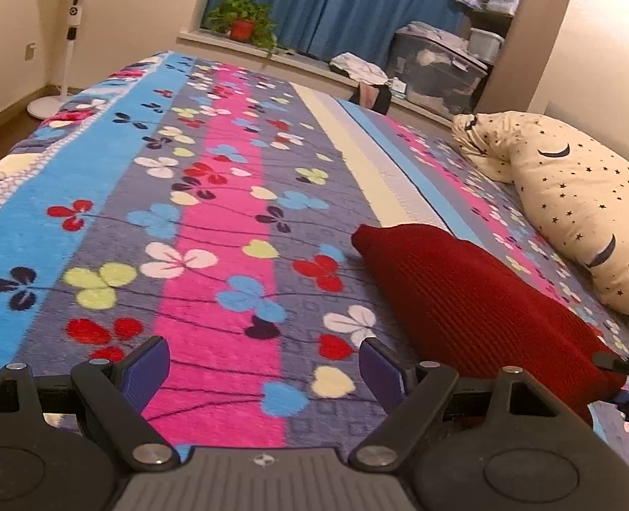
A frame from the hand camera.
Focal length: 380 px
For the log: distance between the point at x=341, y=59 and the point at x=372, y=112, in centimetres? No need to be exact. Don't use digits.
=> seventy-eight centimetres
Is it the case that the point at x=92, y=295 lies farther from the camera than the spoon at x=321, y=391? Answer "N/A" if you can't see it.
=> N/A
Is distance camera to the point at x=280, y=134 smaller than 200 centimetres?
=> yes
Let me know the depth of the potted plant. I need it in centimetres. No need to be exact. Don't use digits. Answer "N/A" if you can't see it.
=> one hundred eighty-six centimetres
